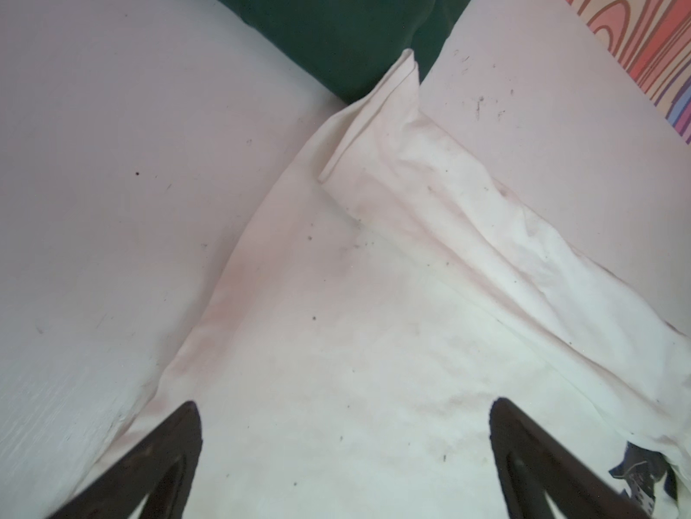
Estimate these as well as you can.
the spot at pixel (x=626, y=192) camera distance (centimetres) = 33.5
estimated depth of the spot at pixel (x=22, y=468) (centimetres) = 13.3
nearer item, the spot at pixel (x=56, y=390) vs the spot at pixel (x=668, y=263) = spot at pixel (x=56, y=390)
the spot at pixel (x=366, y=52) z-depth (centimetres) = 19.1
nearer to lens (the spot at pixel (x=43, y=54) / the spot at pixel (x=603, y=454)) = spot at pixel (x=43, y=54)
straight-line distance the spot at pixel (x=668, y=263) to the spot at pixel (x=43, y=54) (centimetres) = 59.0
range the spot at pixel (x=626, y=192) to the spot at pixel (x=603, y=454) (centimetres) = 26.2
